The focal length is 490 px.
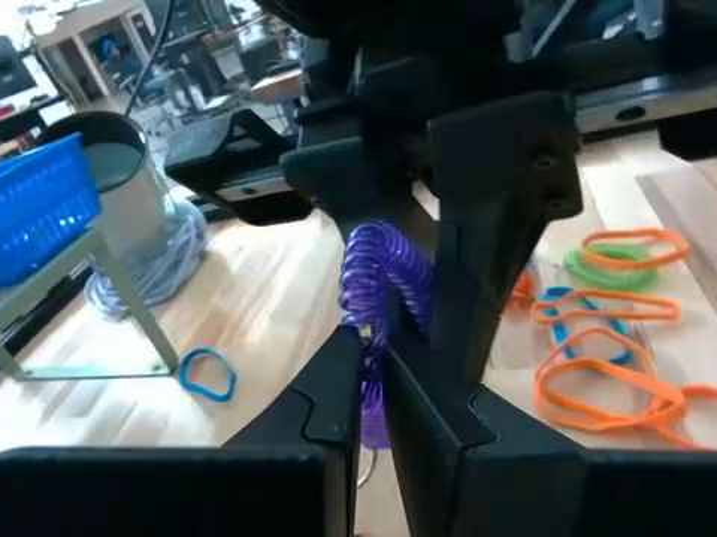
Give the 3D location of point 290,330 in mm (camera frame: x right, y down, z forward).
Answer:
(-57, 51, 398)

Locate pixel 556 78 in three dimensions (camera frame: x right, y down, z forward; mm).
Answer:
(49, -48, 124)

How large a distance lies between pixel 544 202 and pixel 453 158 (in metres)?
0.030

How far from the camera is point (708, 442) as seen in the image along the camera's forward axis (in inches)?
8.95

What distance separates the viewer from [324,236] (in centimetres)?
52.2

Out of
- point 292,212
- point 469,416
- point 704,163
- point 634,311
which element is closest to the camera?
point 469,416

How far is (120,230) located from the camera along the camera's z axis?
1.482ft

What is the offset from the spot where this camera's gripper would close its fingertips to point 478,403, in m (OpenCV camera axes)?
(0.015, 0.000, -0.039)

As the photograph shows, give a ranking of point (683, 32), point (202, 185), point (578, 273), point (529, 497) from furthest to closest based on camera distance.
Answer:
point (578, 273), point (202, 185), point (683, 32), point (529, 497)

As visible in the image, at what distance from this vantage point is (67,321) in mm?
542

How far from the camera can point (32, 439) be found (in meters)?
0.377

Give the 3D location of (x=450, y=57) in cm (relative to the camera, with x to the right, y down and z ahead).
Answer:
(2.4, -5.5, 12.8)

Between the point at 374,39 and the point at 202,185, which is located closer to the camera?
the point at 374,39

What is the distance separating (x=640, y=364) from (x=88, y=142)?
494mm

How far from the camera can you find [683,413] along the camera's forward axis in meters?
0.228

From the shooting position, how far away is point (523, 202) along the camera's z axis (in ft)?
0.417

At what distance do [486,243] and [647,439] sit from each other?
0.583 ft

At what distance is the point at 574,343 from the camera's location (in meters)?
0.296

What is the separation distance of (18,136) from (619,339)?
3104 mm

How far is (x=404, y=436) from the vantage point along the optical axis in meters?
0.083

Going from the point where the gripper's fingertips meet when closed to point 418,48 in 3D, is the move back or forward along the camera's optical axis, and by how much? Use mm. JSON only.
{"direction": "forward", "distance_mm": 19}

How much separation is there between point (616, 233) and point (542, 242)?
5.2cm

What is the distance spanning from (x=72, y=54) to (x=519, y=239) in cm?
414.6

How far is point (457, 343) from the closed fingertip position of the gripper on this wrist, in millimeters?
25

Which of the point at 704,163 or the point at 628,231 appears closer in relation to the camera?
the point at 628,231

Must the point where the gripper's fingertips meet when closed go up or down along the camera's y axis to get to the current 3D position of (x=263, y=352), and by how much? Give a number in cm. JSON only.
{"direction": "down", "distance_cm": 4.8}

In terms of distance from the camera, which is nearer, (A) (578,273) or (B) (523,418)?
(B) (523,418)
